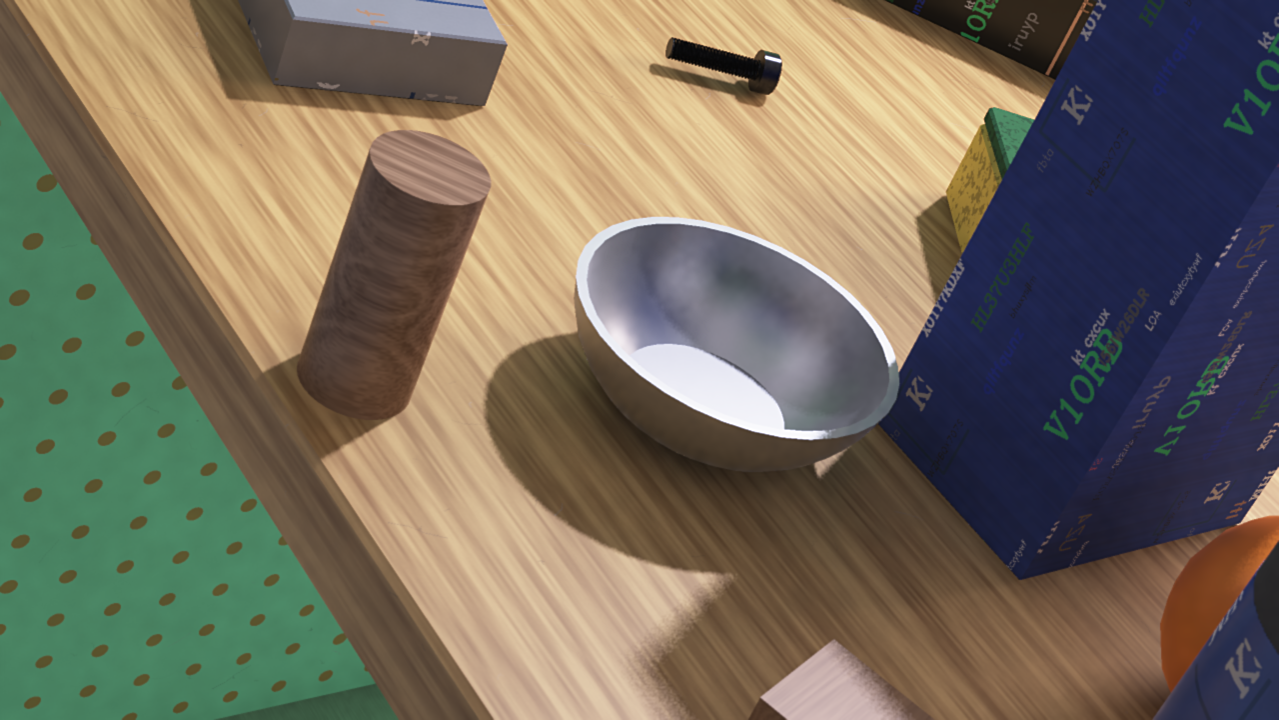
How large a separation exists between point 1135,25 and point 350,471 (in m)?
0.229

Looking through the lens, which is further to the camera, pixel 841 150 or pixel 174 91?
pixel 841 150

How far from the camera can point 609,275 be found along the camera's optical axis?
62.8cm

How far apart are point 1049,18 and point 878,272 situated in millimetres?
209

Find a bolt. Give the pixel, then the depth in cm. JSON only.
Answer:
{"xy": [730, 63], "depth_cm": 78.6}

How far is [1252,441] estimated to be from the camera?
64.5cm

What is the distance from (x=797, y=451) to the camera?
0.583m

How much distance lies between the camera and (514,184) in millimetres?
690

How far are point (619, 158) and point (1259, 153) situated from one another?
0.241m

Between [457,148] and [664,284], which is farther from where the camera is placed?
[664,284]

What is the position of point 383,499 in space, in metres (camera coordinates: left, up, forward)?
(0.064, -0.035, 0.552)

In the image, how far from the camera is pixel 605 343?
0.582 meters

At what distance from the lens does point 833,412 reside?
0.628 m

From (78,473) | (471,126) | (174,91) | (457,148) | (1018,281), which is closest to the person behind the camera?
(457,148)

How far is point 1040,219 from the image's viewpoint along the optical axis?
0.599 metres

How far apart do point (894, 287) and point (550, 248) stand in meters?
0.123

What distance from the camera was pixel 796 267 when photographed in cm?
64.8

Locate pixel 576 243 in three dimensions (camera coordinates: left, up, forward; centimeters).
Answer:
(1.9, 3.5, 67.6)
